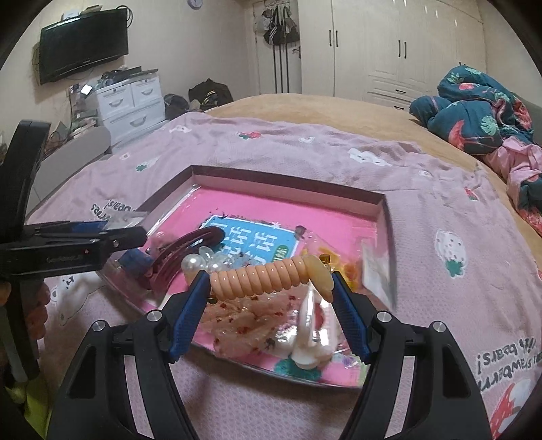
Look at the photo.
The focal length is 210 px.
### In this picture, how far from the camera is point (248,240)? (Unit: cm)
~23.8 cm

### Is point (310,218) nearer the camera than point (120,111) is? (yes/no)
yes

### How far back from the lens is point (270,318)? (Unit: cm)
~13.6 cm

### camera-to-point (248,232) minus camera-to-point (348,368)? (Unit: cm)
~11.9 cm

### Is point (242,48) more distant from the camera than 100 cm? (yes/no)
yes

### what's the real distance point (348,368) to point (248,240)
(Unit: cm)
~17.1 cm

